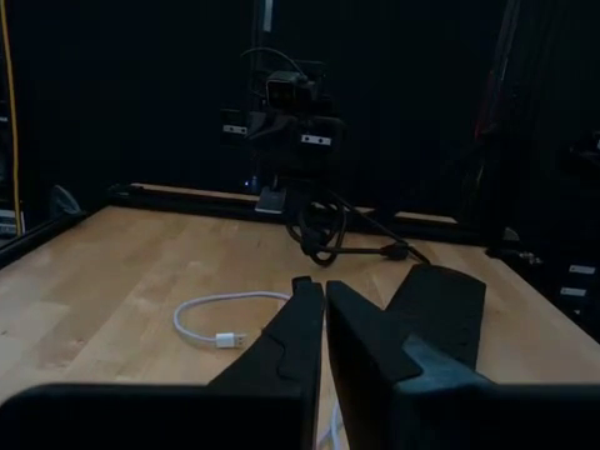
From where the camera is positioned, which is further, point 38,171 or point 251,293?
point 38,171

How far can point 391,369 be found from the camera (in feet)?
0.20

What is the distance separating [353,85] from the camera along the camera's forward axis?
46.37 inches

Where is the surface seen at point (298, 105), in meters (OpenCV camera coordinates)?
(-0.003, -0.166, 0.566)

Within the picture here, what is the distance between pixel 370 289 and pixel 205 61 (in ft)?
3.20

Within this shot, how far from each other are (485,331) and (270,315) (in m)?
0.26

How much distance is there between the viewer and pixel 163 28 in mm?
1214

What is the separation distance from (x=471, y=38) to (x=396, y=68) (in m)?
0.21

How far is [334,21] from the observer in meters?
1.15

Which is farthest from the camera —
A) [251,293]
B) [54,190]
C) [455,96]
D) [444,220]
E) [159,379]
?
[455,96]

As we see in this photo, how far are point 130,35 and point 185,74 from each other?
204 mm

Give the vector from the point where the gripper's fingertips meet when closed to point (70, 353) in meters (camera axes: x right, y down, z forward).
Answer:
(-0.228, 0.104, 0.269)

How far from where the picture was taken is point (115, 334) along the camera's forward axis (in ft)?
1.34

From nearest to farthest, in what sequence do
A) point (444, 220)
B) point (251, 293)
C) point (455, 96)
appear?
point (251, 293)
point (444, 220)
point (455, 96)

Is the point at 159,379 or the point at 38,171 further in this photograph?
the point at 38,171

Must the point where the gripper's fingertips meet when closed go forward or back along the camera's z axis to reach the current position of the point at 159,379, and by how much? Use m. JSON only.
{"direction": "forward", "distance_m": 0.250}

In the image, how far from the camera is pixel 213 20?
3.977 feet

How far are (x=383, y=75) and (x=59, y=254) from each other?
961 mm

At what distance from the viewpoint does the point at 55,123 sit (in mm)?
1293

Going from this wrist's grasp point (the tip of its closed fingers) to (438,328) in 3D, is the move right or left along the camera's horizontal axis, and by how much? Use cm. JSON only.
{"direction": "right", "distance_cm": 14.4}

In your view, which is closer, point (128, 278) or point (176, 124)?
point (128, 278)

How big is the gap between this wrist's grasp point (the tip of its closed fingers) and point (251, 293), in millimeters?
411

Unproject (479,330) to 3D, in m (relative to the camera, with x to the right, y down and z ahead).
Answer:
(0.197, 0.117, 0.452)

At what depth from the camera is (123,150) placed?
4.246 ft

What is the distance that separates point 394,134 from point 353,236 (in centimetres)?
55.3

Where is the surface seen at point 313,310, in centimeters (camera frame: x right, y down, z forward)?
(0.3, 1.8, 8.5)

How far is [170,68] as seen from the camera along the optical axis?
123.7 centimetres
